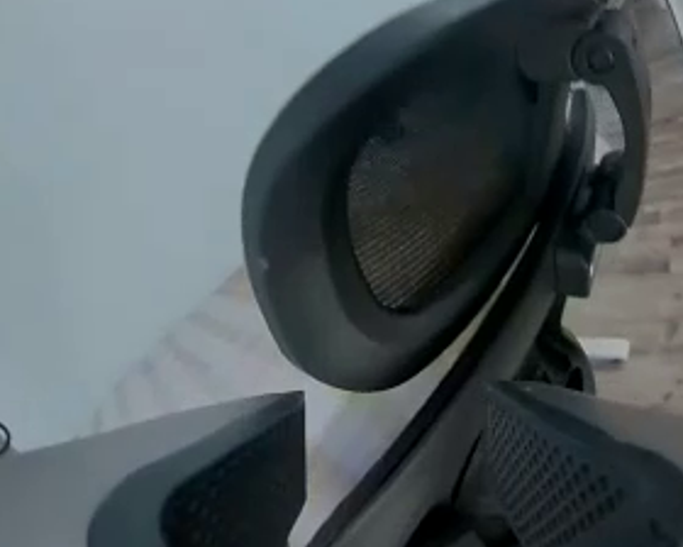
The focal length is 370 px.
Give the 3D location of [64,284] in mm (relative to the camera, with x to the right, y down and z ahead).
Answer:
(-595, 42, 727)

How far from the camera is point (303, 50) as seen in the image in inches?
41.57

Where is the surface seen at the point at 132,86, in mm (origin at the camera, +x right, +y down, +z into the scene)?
(-527, -432, 787)

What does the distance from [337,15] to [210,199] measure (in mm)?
823

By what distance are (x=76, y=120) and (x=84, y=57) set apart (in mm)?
162

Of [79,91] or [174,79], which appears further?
[174,79]

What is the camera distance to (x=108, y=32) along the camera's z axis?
2.420 feet

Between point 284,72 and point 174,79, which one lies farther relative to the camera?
point 284,72

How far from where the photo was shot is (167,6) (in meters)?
0.812

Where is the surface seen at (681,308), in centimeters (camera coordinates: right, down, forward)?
(112.0, 16.9, 93.5)

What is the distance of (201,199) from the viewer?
90.1cm

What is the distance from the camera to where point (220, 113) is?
3.015 feet

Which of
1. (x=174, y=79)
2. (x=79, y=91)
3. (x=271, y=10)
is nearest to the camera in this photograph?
(x=79, y=91)

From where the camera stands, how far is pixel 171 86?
0.842m

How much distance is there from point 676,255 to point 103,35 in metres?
1.987

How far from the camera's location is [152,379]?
0.747m

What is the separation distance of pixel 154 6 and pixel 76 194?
537 mm

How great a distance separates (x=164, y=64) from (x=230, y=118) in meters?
0.223

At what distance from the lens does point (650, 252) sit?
3.824 ft

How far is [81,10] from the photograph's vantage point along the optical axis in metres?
0.693

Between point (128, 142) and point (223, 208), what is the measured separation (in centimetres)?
28.1

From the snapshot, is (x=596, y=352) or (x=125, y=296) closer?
(x=125, y=296)

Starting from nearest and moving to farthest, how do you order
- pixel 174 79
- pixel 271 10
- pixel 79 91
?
pixel 79 91
pixel 174 79
pixel 271 10
